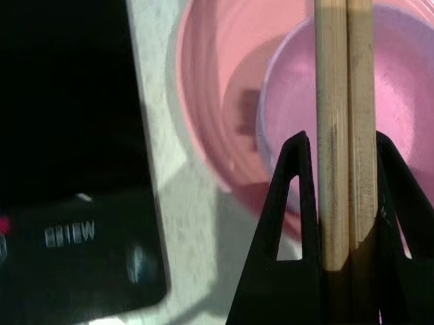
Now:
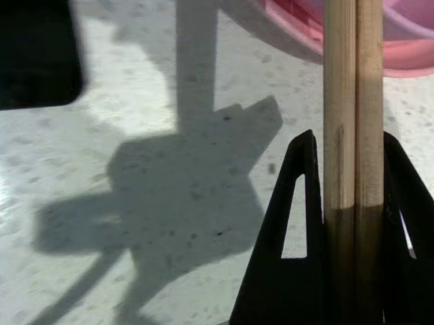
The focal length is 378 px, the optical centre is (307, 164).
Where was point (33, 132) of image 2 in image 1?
[138, 321]
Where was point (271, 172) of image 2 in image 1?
out of view
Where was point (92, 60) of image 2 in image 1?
[174, 269]
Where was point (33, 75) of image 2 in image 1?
[139, 286]
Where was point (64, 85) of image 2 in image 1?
[156, 290]
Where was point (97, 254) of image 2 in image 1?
out of view
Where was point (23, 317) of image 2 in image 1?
out of view
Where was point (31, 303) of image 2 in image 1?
out of view
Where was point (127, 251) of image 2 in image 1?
out of view
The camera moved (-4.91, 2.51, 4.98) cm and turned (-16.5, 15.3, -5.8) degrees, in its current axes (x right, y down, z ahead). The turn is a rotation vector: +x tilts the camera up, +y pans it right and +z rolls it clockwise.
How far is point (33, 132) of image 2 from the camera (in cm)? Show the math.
In image 1: (138, 321)
Lens distortion: small
Without the rotation = (138, 321) rotated by (16.5, -15.3, 5.8) degrees = (4, 195)
Parallax in y = 195 - 132 = 63 px
Pixels from centre = 195 - 164 = 31 px
Depth = (focal length · move down - pixels from centre · move ahead) / parallax = (378 · 2.51 - 31 · 4.98) / 63 = (948.78 - 154.38) / 63 = 794.4 / 63 = 12.6 cm
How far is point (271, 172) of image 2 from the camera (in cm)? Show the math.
In image 1: out of view, so can't triangulate
Estimated depth ≈ 16.2 cm
